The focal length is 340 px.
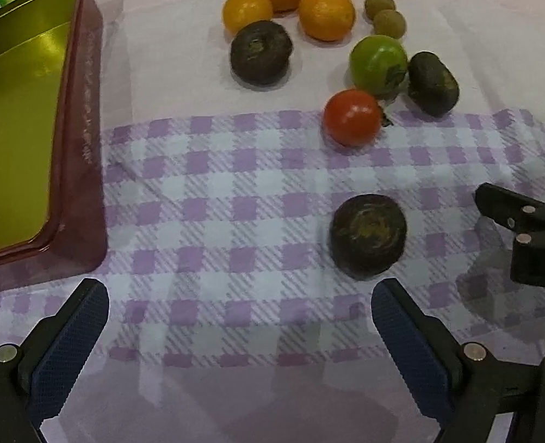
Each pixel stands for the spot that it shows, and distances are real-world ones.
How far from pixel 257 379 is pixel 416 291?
0.285 ft

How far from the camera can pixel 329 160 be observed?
6.99 inches

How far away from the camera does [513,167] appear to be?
17.9cm

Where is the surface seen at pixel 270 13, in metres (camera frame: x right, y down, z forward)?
(0.001, -0.137, 0.193)

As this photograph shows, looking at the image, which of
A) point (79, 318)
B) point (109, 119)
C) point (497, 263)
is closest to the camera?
point (79, 318)

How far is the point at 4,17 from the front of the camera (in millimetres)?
171

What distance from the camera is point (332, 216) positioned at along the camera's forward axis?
0.17 meters

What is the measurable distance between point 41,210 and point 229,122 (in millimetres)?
125

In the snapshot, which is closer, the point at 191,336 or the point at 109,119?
the point at 191,336

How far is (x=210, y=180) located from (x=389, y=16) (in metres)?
0.17

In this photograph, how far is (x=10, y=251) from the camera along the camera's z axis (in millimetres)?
110

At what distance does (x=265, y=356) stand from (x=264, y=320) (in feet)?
0.06

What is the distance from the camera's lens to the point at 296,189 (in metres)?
0.17

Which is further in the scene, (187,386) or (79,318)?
(187,386)

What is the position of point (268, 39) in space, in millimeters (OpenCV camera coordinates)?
(-1, -104, 174)

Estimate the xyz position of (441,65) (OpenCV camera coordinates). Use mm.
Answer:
(108, -92, 173)

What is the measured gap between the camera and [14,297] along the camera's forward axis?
5.85 inches

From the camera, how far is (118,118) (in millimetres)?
187

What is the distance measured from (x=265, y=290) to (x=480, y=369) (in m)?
0.11

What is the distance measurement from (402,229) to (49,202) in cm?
15.4

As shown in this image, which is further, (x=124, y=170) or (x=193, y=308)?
(x=124, y=170)

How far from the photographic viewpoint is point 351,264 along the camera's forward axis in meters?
0.15

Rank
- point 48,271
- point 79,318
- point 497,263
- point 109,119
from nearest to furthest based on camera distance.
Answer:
point 79,318
point 48,271
point 497,263
point 109,119
